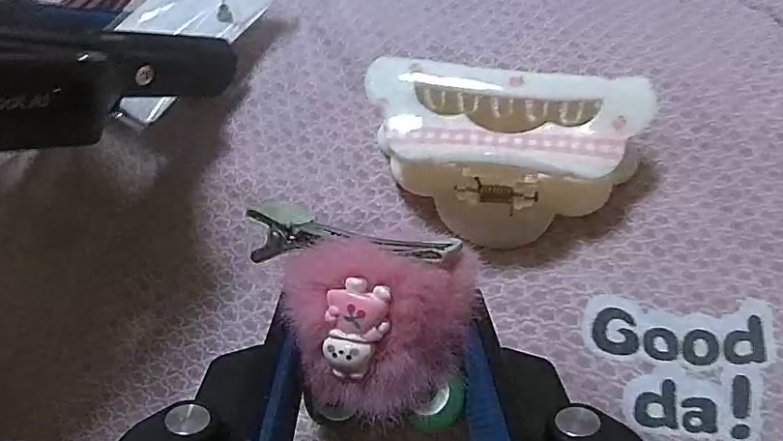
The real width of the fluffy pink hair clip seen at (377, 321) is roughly 31 mm.
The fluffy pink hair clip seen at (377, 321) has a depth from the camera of 98 mm.
